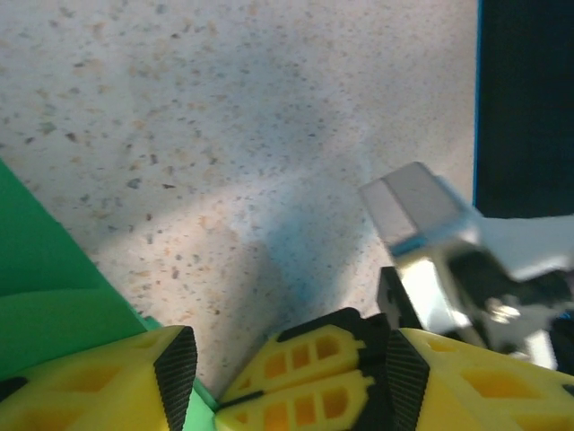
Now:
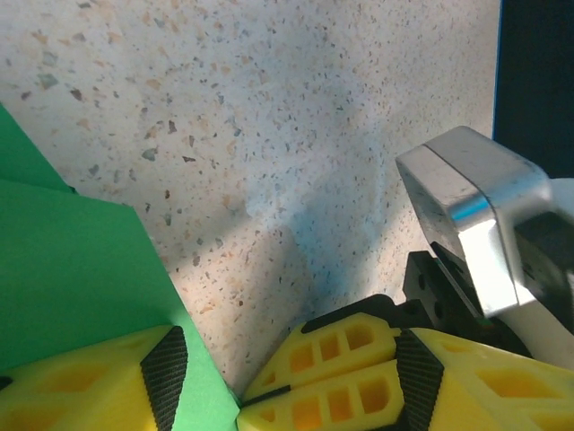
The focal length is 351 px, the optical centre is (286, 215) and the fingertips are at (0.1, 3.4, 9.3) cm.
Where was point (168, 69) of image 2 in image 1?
[150, 111]
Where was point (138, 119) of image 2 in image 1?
[124, 155]
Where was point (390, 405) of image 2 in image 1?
[348, 411]
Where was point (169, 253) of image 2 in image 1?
[150, 268]
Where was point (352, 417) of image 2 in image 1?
[314, 421]
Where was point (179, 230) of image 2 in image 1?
[160, 247]
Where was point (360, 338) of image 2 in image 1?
[328, 349]
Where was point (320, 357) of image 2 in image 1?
[292, 365]
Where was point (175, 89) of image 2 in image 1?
[156, 127]
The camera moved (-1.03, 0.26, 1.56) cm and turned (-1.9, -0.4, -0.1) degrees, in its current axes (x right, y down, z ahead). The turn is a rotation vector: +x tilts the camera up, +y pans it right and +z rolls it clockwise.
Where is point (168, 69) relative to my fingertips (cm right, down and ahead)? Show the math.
Match in image 1: (150, 111)
Lens distortion: small
With the camera's turn undone = (150, 111) rotated by (1.9, 0.4, 0.1) degrees = (152, 98)
Disparity in y = 98 − 69 = 29 px
Pixels from centre = 98 − 215 = -117 px
Depth = (focal length × move down − pixels from centre × move ahead) ÷ disparity = (351 × 0.26 − (-117) × 1.56) ÷ 29 = (91.26 − (-182.52)) ÷ 29 = 273.78 ÷ 29 = 9.4 cm
Right of the camera = (x − centre x) × depth ÷ focal length = (168 − 286) × 9.4 ÷ 351 = -3.2 cm
Down from the camera = (y − centre y) × depth ÷ focal length = (69 − 215) × 9.4 ÷ 351 = -3.9 cm
Offset = (right, down, depth) − fingertips = (-3.2, -3.9, 9.4) − (0.1, 3.4, 9.3) = (-3.3, -7.3, 0.1) cm
Between the fingers? no
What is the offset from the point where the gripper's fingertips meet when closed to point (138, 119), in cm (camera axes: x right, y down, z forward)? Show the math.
Match in image 1: (124, 155)
Lens distortion: small
With the camera's turn undone = (124, 155) rotated by (1.9, 0.4, 0.1) degrees = (126, 143)
Disparity in y = 143 − 119 = 24 px
Pixels from centre = 143 − 215 = -72 px
Depth = (focal length × move down − pixels from centre × move ahead) ÷ disparity = (351 × 0.26 − (-72) × 1.56) ÷ 24 = (91.26 − (-112.32)) ÷ 24 = 203.58 ÷ 24 = 8.5 cm
Right of the camera = (x − centre x) × depth ÷ focal length = (138 − 286) × 8.5 ÷ 351 = -3.6 cm
Down from the camera = (y − centre y) × depth ÷ focal length = (119 − 215) × 8.5 ÷ 351 = -2.3 cm
Offset = (right, down, depth) − fingertips = (-3.6, -2.3, 8.5) − (0.1, 3.4, 9.3) = (-3.7, -5.7, -0.8) cm
Between the fingers? no
